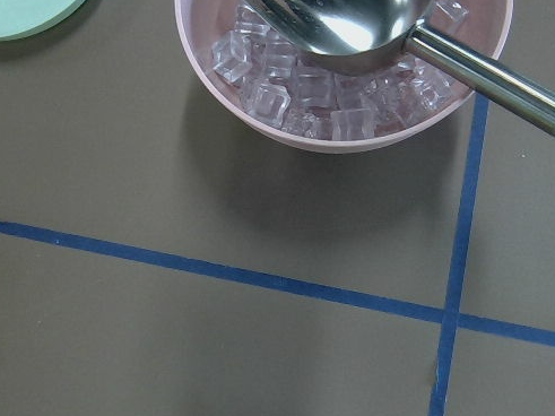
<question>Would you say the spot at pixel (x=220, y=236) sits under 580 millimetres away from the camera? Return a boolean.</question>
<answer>true</answer>
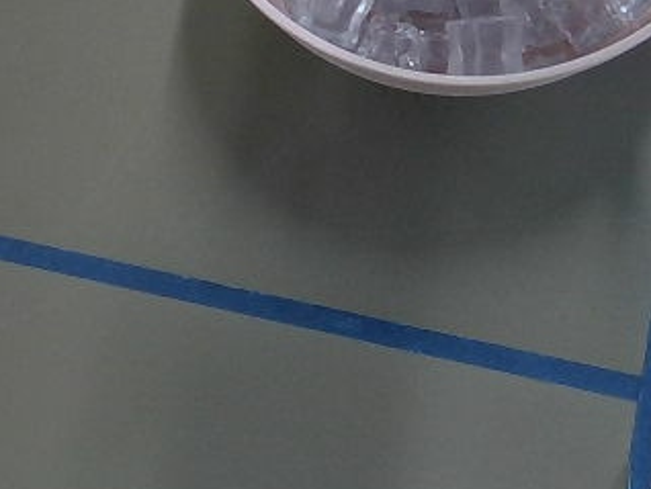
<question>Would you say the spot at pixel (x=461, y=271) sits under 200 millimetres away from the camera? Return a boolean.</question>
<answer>false</answer>
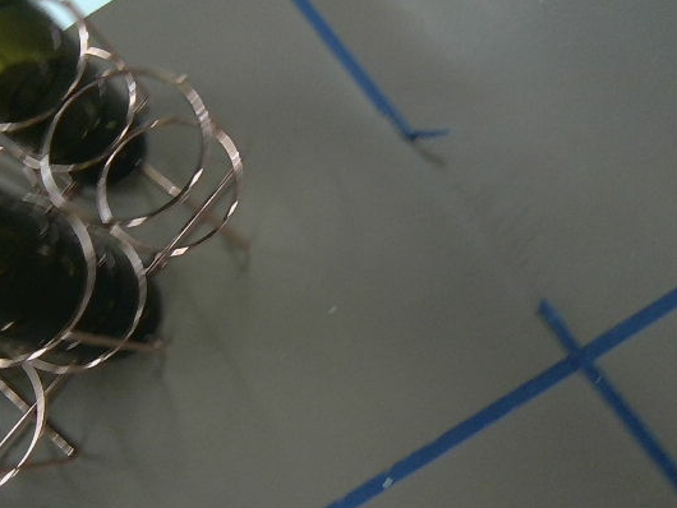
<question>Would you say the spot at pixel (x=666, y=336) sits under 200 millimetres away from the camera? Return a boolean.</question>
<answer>false</answer>
